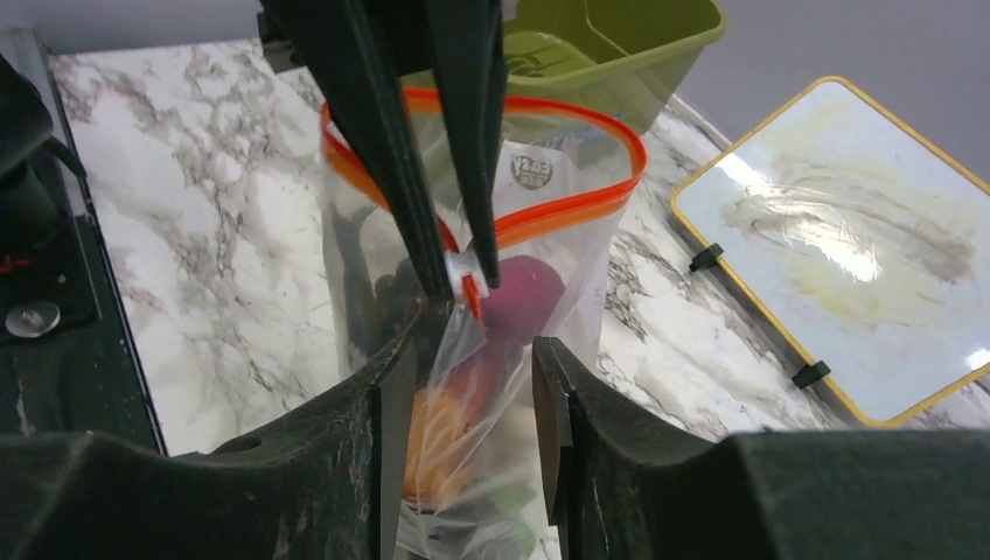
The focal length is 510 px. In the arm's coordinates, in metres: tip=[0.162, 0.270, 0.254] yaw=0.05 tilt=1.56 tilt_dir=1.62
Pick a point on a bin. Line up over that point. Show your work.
Bin: pixel (586, 70)
Where the gripper would land: (403, 535)
Offset right in the picture ≈ 0.097 m
Offset up in the picture ≈ 0.308 m
Picture right, in the arm's axes = (cos(yaw), sin(yaw)) = (cos(0.05), sin(0.05)) = (0.999, 0.050)
Picture up, in the arm's axes = (-sin(yaw), cos(yaw)) = (-0.050, 0.999)
Move = offset right · picture right + offset up · picture up = 0.097 · (0.999, 0.050) + 0.308 · (-0.050, 0.999) = (0.082, 0.313) m
Goal = tip + move = (0.162, 0.270) + (0.082, 0.313) = (0.244, 0.583) m
Length of the move = √(0.082² + 0.313²) = 0.324 m
Lined up to begin with (within 0.02 m)? 0.324 ≥ 0.02, so no
